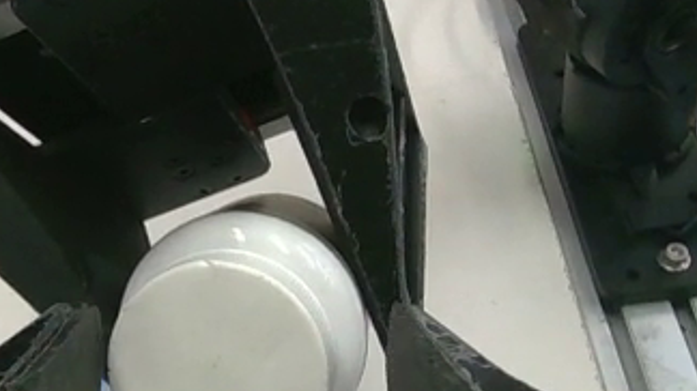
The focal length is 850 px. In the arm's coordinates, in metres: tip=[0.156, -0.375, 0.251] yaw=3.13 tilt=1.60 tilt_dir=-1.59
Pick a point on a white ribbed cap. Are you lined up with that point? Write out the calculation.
White ribbed cap: pixel (239, 340)
Where the gripper would land if lowered straight down: (240, 327)
Gap right in the picture ≈ 0.002 m
Gap up in the picture ≈ -0.008 m
Picture right, in the arm's axes = (cos(yaw), sin(yaw)) = (cos(3.13), sin(3.13)) = (-1.000, 0.012)
Picture up, in the arm's axes = (-sin(yaw), cos(yaw)) = (-0.012, -1.000)
Move = gap right * picture right + gap up * picture up = 0.002 * (-1.000, 0.012) + (-0.008) * (-0.012, -1.000) = (-0.002, 0.008) m
New position = tip + move = (0.156, -0.375) + (-0.002, 0.008) = (0.154, -0.367) m
Distance to move = sqrt((-0.002)^2 + 0.008^2) = 0.008 m
Lined up (within 0.02 m)? 0.008 < 0.02, so yes
